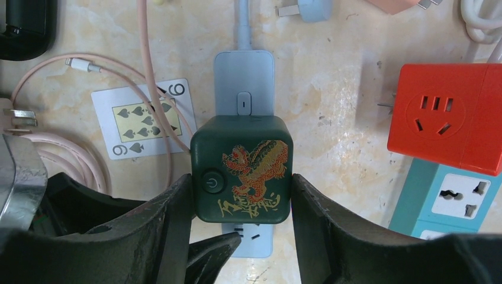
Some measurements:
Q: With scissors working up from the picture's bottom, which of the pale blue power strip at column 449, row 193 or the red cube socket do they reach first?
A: The pale blue power strip.
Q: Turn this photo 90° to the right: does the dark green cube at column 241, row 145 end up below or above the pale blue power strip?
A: Above.
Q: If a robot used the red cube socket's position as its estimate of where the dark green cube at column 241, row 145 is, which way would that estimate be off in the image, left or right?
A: Right.
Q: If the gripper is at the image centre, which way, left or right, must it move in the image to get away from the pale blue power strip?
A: Left.
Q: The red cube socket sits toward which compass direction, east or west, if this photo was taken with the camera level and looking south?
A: West.
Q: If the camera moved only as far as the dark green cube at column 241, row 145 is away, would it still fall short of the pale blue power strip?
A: Yes.
